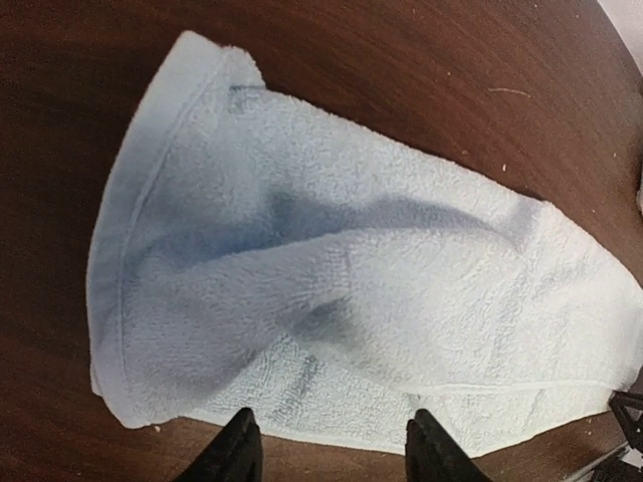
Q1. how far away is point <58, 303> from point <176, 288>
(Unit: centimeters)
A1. 6 cm.

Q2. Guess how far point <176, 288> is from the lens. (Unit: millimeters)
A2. 108 mm.

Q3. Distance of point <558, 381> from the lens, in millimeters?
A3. 247 mm.

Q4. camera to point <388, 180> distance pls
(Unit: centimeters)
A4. 15 cm.

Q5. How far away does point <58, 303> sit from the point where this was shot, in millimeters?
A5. 106 mm.

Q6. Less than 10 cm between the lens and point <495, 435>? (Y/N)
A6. N.

